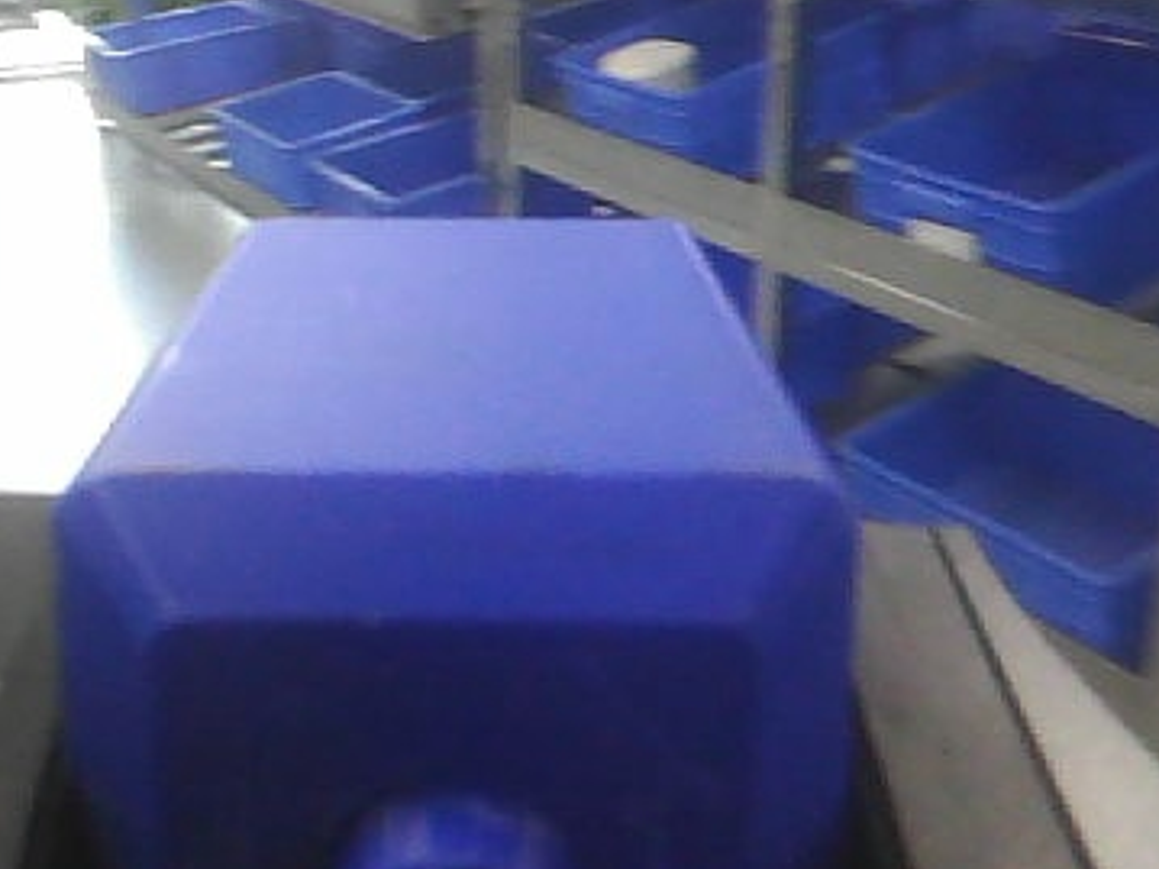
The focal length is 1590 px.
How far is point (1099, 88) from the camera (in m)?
1.973
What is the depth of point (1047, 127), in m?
1.995
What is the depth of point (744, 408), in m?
0.090
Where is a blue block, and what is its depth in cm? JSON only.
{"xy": [463, 521], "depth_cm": 8.0}
